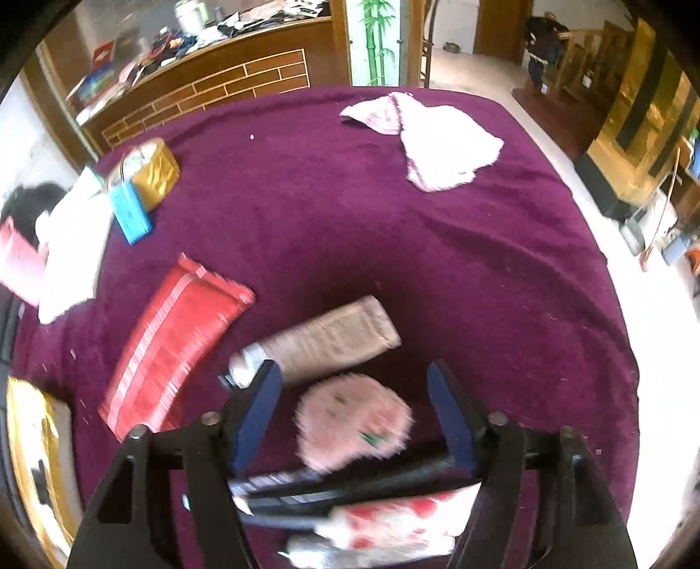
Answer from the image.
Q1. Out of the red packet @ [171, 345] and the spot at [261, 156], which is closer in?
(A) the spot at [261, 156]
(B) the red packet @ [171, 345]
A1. B

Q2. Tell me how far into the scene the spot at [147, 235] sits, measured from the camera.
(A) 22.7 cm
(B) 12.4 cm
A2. A

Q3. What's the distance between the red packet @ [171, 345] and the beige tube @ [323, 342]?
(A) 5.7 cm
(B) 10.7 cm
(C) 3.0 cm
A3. B

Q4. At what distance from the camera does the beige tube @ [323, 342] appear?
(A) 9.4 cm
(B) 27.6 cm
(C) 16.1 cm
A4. C

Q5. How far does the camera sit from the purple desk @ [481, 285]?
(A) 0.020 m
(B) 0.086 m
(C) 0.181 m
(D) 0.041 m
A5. C

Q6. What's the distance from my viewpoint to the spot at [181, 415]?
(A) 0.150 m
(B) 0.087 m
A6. A

